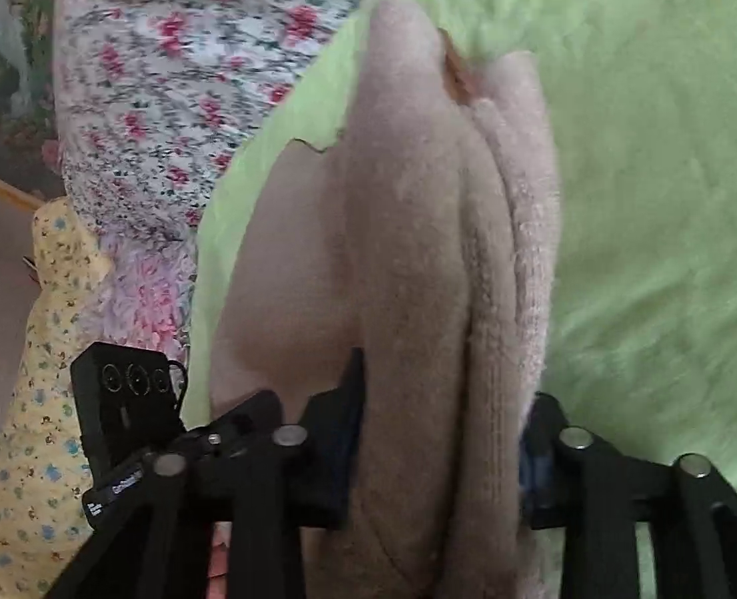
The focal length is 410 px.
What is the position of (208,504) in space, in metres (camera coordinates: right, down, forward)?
(-0.034, 0.043, 0.073)

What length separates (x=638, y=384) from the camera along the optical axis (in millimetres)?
85

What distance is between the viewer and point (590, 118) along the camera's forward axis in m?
0.114

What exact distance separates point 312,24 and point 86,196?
0.611 meters

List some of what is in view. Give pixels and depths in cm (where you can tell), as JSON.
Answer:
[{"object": "yellow patterned cloth", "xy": [34, 416]}, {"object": "green sheet", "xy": [733, 148], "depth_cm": 6.8}]

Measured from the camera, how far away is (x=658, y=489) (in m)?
0.061

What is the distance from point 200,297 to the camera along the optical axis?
620mm

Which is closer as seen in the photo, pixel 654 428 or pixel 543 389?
pixel 654 428

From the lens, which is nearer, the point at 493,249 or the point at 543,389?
the point at 493,249

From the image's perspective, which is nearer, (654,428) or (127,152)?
(654,428)

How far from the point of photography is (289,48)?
0.342 meters

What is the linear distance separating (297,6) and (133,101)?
0.261 m

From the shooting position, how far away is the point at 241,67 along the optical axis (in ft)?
1.188

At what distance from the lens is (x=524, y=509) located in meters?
0.071

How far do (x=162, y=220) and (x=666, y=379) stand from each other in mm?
777

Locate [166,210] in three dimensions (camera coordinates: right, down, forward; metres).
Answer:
(-0.358, -0.144, 0.647)

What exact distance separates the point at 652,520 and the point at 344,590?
0.231 feet

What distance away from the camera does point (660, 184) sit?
0.088 meters
